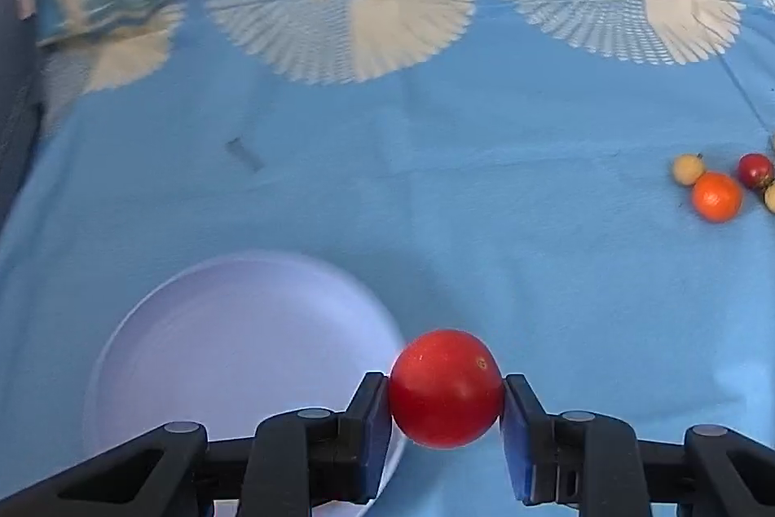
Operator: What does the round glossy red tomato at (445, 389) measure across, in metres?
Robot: 0.027 metres
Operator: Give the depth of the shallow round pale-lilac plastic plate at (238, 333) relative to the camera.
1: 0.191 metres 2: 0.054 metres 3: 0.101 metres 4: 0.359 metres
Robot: 4
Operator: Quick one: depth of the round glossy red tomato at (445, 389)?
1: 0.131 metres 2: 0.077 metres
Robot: 1
